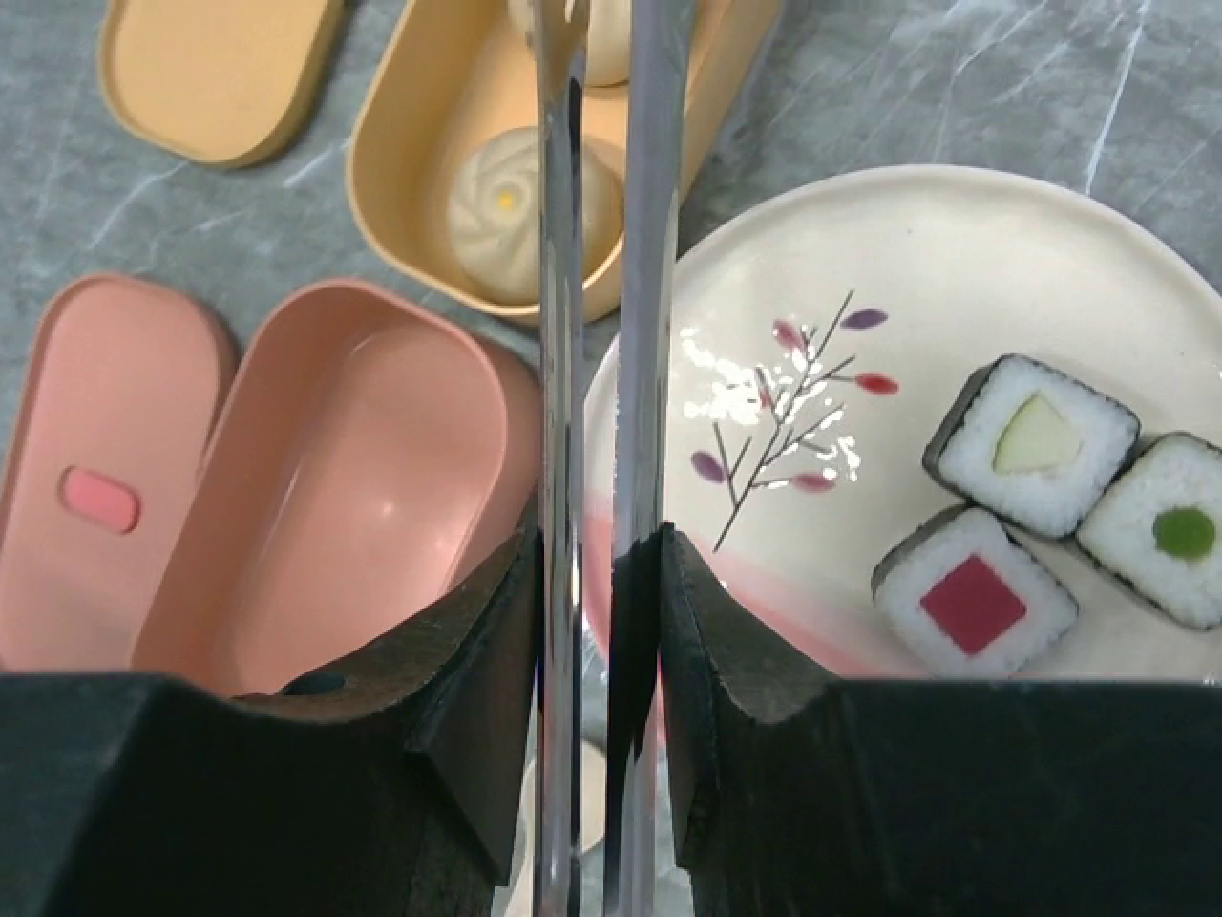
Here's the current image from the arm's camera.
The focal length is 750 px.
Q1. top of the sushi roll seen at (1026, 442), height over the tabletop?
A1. It reaches 1.0 inches.

